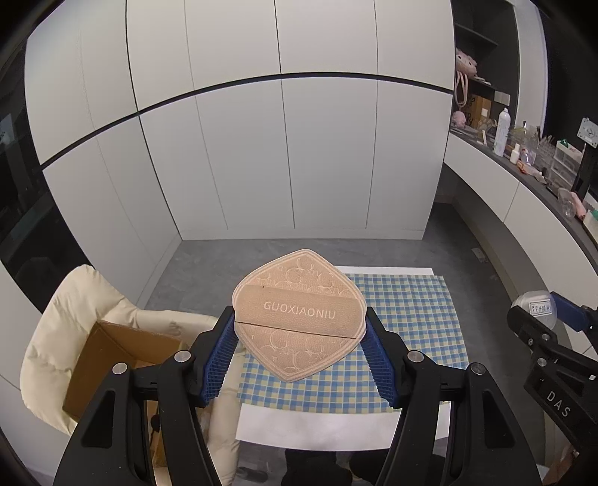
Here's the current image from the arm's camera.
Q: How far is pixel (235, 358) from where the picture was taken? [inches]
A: approximately 22.8 in
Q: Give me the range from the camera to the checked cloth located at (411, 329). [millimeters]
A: approximately 550 mm
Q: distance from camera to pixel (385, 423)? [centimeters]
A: approximately 38.1 cm
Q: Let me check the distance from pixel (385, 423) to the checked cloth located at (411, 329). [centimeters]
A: approximately 26.6 cm
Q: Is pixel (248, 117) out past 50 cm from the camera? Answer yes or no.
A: yes
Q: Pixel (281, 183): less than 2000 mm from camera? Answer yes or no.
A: yes
